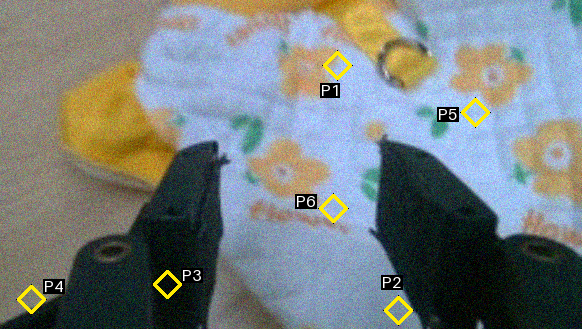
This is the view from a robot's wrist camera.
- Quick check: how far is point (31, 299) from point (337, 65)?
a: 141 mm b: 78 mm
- a
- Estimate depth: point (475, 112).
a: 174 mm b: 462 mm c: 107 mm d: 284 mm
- a
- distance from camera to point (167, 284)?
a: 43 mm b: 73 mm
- b
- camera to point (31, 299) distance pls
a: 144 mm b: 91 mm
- a
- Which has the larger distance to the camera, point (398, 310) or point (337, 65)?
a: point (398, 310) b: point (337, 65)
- b
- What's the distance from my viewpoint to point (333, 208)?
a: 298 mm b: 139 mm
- b
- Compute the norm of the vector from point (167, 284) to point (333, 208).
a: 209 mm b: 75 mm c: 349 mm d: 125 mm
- b
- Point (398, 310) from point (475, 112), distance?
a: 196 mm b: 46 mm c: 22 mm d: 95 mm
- d
